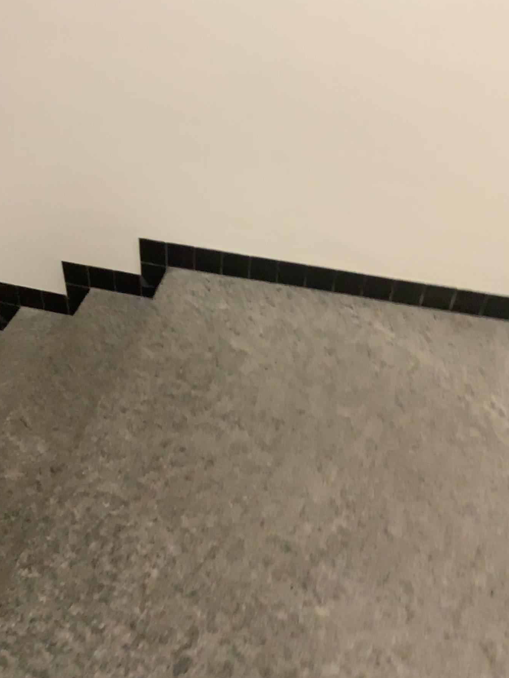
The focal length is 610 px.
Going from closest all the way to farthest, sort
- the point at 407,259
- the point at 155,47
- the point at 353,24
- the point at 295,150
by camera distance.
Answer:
the point at 353,24, the point at 155,47, the point at 295,150, the point at 407,259

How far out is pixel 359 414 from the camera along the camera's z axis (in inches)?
67.4

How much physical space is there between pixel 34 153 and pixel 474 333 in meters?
1.54

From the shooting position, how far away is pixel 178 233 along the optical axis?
2070 mm

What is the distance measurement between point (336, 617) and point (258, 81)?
1.37 m

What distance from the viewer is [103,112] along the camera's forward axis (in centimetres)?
183

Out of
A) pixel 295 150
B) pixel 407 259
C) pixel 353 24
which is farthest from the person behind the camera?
pixel 407 259

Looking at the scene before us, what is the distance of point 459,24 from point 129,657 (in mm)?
1627

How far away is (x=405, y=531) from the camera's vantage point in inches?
56.7

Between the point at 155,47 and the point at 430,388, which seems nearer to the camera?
the point at 155,47

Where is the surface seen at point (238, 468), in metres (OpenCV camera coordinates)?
(-0.04, 0.33, 1.55)

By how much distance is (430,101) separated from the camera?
5.39ft

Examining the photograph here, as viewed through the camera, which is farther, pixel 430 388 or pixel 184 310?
pixel 184 310

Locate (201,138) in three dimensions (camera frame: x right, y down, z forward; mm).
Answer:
(-160, -604, 1831)

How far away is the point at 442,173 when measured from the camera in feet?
5.80

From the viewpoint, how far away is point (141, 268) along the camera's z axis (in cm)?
219

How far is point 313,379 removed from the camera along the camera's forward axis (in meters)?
1.80

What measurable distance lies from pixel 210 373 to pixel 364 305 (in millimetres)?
614

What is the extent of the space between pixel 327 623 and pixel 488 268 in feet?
3.98

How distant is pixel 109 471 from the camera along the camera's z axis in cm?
152

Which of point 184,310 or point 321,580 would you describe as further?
point 184,310

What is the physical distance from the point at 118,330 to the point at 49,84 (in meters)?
0.81

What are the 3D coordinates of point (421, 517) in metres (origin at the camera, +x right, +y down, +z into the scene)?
(0.40, 0.43, 1.47)
